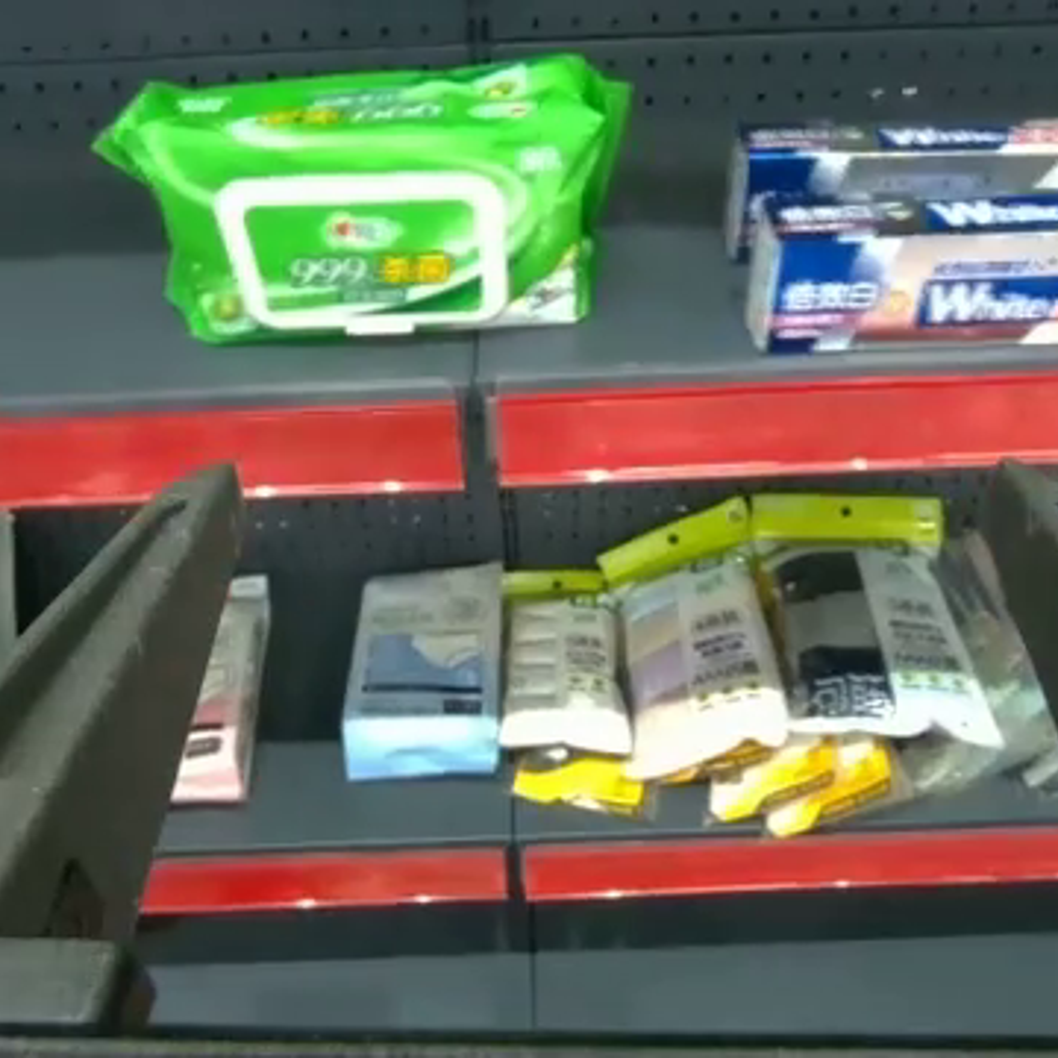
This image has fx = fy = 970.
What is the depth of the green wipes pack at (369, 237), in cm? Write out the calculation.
Actual size ≈ 11.0 cm
Endpoints: (358, 74), (376, 332)
Size in the image = √((376 − 358)² + (332 − 74)²) = 259 px
Distance = focal length × actual size ÷ size in the image = 970 × 11.0 ÷ 259 = 41.2 cm
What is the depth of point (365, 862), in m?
0.73
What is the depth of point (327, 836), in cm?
73.6
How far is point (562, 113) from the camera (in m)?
0.38
